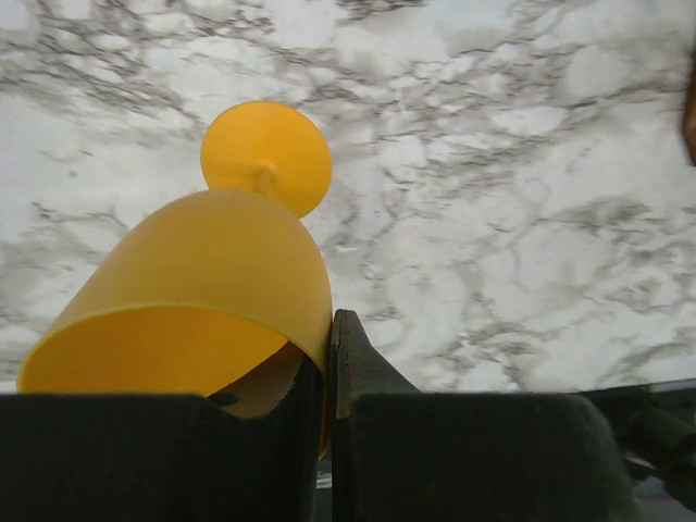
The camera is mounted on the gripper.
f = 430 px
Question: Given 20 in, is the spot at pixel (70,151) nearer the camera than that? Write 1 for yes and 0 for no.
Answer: 1

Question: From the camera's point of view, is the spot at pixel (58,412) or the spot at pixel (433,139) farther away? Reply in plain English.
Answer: It's the spot at pixel (433,139).

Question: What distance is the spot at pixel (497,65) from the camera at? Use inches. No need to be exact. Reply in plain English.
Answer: Looks like 14 in.

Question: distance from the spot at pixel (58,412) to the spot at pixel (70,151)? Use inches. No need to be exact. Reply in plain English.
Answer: Estimated: 14 in.

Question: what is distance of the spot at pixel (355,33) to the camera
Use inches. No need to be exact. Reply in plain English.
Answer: It's about 13 in away.

